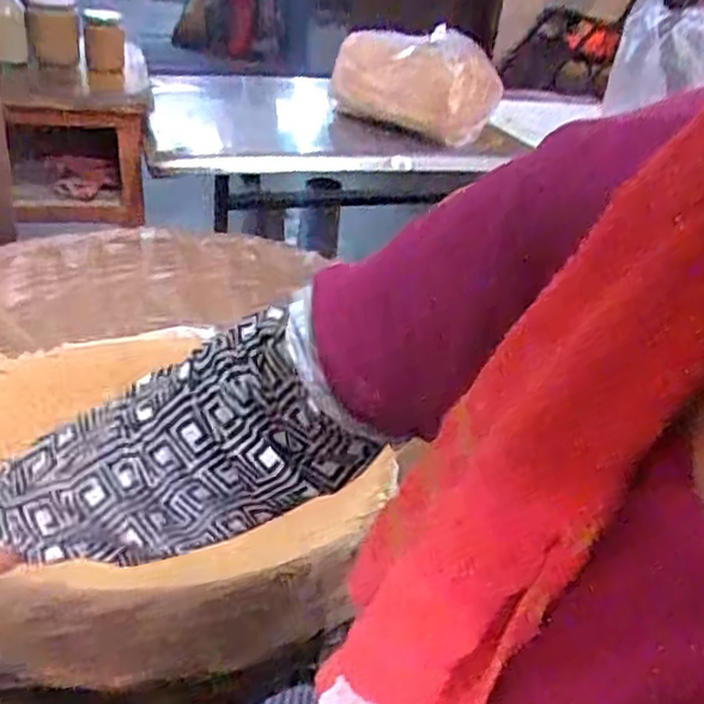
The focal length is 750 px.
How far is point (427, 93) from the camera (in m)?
1.262
